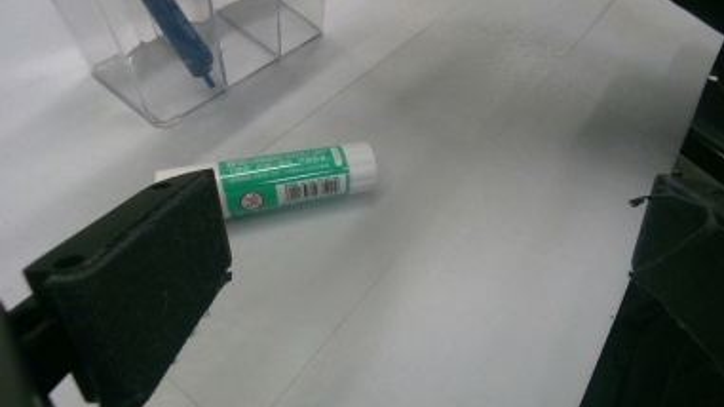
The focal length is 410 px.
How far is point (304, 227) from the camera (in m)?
0.203
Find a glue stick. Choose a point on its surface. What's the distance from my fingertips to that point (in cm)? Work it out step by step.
Where the fingertips would meet: pixel (421, 206), depth ≈ 10.8 cm
Glue stick: pixel (266, 181), depth ≈ 18.4 cm
Ahead = object depth − fingertip depth = 18.4 − 10.8 = 7.6 cm
Right of the fingertips ≈ -6.5 cm
Down from the fingertips ≈ -1.5 cm
Straight-line distance = √(ahead² + right² + down²) = √(7.6² + (-6.5)² + (-1.5)²) = 10.1 cm
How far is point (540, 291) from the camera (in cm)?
21.4
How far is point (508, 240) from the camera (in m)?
0.226
